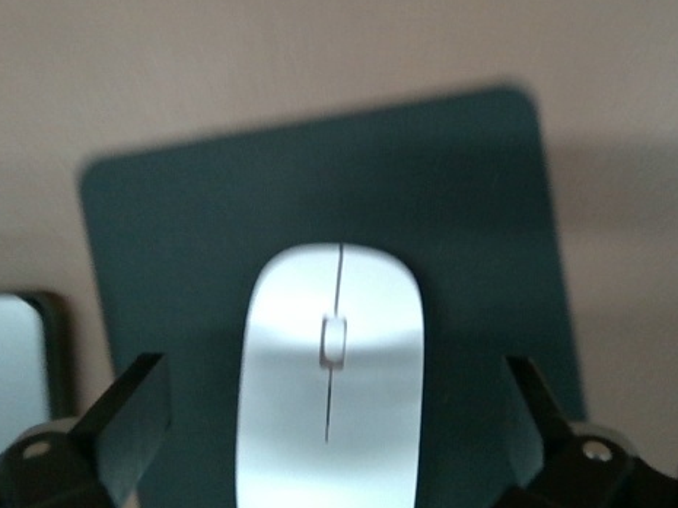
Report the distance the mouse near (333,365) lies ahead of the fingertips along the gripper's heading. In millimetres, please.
17 millimetres
